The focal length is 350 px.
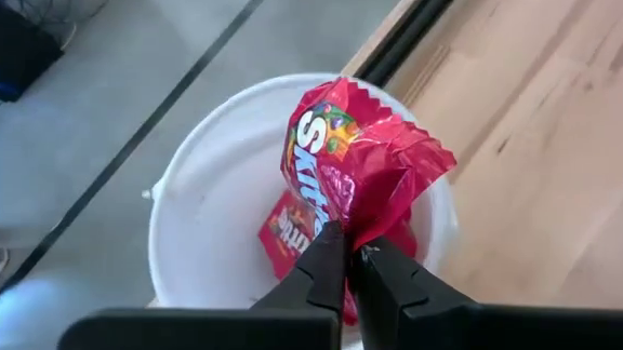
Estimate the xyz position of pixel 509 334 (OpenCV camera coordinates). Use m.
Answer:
(0.020, 0.016, 0.034)

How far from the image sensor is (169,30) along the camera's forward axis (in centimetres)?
190.5

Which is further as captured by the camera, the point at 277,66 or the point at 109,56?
the point at 109,56

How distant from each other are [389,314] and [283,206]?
17.0 cm

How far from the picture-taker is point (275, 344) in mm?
34

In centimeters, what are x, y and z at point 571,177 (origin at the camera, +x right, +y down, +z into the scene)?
(17.3, 0.2, 22.8)

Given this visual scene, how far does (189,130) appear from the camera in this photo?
5.175 feet

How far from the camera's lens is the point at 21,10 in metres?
2.274

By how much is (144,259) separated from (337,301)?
153.5 cm

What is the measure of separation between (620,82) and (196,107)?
5.202 feet

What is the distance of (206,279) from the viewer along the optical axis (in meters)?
0.193

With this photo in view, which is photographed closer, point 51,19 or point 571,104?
point 571,104

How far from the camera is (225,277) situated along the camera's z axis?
0.210 metres

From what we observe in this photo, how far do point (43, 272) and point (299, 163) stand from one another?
1.923m

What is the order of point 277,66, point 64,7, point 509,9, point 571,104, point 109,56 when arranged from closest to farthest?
1. point 571,104
2. point 509,9
3. point 277,66
4. point 109,56
5. point 64,7

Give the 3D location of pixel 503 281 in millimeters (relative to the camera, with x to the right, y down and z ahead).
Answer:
(123, 68, 220)

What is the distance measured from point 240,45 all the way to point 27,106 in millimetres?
1433

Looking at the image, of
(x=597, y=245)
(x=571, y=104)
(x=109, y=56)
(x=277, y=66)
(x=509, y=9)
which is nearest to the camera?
(x=597, y=245)

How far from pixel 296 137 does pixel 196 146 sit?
10.0 centimetres

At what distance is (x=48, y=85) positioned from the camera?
2.101m

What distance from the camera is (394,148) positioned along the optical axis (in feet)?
0.328

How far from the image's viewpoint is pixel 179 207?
0.643ft

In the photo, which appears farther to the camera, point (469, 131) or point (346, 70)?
point (346, 70)
